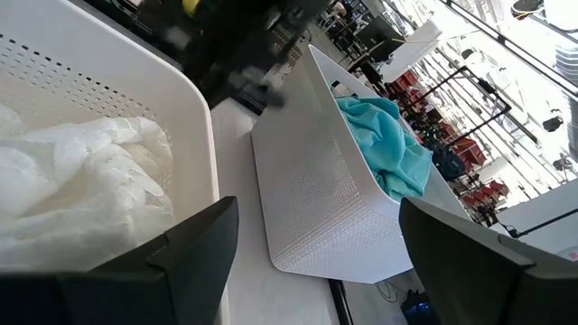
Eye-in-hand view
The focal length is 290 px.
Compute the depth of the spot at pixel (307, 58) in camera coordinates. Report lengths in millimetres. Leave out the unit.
528
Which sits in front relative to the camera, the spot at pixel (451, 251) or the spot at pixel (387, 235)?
spot at pixel (451, 251)
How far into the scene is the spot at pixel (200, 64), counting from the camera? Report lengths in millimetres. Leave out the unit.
313
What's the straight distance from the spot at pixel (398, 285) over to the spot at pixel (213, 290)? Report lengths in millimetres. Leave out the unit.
3362
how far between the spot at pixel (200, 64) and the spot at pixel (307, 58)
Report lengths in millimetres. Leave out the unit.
263
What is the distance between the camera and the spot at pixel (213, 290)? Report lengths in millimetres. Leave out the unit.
81
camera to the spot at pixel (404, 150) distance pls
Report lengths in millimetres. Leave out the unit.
454
